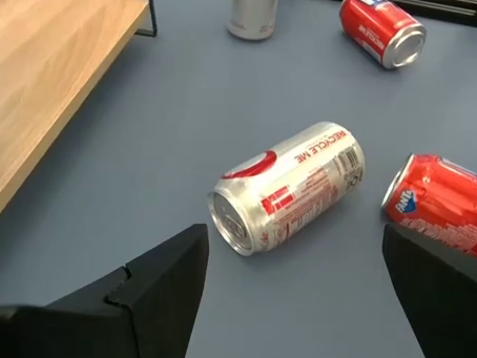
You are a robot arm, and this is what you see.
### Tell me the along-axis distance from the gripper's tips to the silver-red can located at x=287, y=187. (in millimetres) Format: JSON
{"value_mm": 121}

